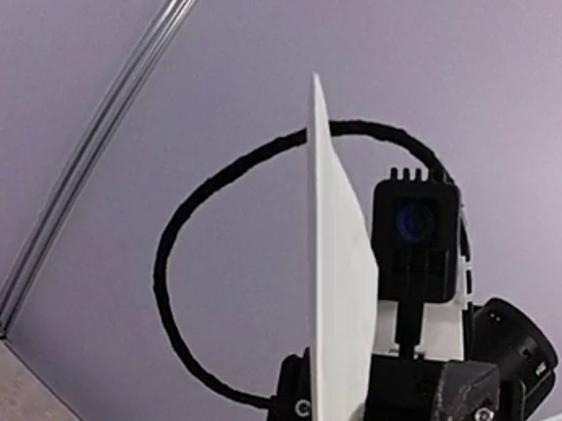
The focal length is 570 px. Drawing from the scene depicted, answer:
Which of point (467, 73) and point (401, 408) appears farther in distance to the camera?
point (467, 73)

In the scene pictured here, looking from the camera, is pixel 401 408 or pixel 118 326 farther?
pixel 118 326

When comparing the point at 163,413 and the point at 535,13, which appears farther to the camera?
the point at 163,413

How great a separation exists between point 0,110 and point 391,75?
519 mm

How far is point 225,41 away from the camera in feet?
2.707

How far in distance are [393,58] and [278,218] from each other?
26.6 centimetres

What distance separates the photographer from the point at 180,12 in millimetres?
845

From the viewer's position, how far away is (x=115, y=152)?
85.5 cm

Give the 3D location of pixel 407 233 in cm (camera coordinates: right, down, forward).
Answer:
(4.9, 0.9, 21.6)

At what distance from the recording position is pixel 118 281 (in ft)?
2.691

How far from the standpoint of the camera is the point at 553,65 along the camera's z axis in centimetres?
67.9

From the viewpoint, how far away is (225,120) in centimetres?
80.6

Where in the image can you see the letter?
[336, 307]

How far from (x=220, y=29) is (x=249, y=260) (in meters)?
0.350

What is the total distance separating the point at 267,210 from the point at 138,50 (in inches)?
12.83

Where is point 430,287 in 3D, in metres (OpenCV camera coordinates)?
(0.057, 0.030, 0.214)

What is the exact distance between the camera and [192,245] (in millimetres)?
792

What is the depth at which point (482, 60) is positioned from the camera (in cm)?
70.9
